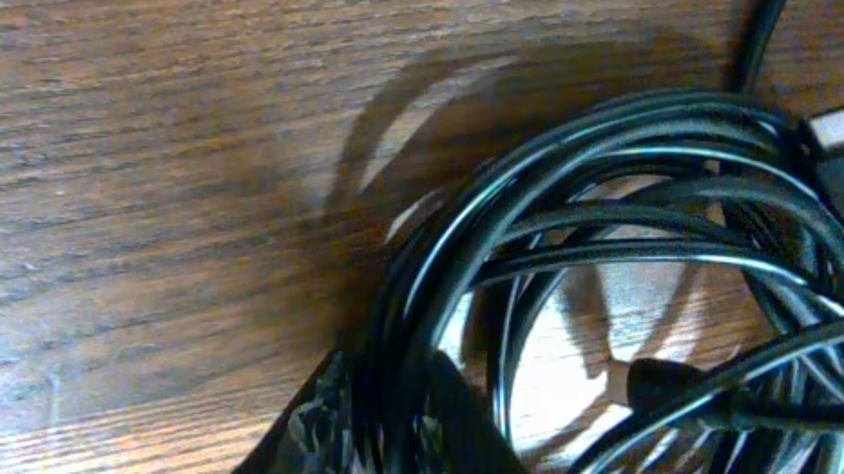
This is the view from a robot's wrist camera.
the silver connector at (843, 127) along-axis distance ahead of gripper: 0.022 meters
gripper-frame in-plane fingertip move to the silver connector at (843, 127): Right 0.077 meters, up 0.035 meters
